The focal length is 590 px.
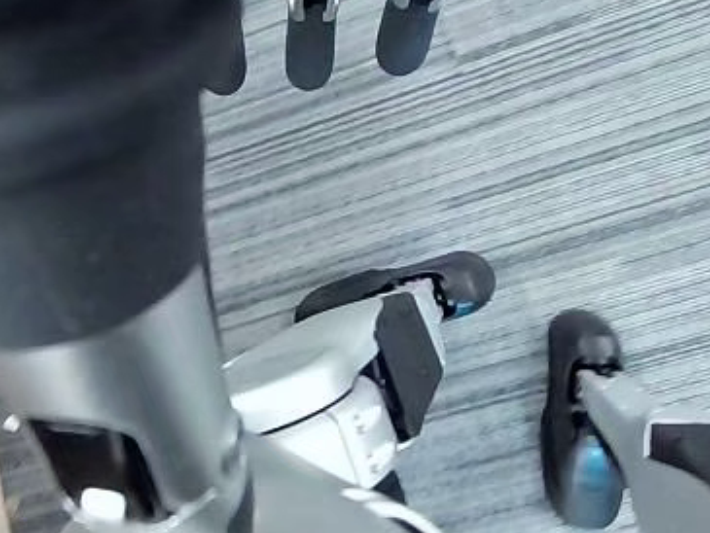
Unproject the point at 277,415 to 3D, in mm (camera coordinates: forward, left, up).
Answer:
(280, 37, -69)

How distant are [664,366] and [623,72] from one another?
0.28 m

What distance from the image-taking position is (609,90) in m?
0.60

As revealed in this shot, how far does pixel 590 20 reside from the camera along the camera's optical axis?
0.60m

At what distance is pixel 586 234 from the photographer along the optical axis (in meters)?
0.61

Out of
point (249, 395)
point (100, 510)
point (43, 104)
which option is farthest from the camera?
point (249, 395)

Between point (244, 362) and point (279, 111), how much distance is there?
35.0 centimetres

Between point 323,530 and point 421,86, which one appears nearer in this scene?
point 323,530

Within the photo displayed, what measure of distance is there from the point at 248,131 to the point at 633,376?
1.422 ft

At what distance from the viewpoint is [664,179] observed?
1.987 feet

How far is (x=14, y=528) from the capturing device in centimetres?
59.8

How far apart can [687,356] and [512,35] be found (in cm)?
33.8

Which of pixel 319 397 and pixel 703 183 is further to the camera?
pixel 703 183

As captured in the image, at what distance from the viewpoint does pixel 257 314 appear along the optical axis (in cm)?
60.3

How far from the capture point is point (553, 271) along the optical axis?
60.7cm

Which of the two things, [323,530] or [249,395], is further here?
[249,395]

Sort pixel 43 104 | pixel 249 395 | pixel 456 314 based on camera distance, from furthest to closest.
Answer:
pixel 456 314 → pixel 249 395 → pixel 43 104

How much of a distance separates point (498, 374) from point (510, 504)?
4.76 inches

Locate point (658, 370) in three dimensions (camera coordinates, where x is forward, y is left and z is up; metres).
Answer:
(0.612, -0.271, -0.093)

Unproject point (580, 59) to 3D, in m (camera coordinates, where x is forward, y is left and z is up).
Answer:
(0.599, -0.212, 0.200)

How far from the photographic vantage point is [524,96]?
600mm

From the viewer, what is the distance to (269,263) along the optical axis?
0.60 metres

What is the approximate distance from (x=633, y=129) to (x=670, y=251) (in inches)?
4.66
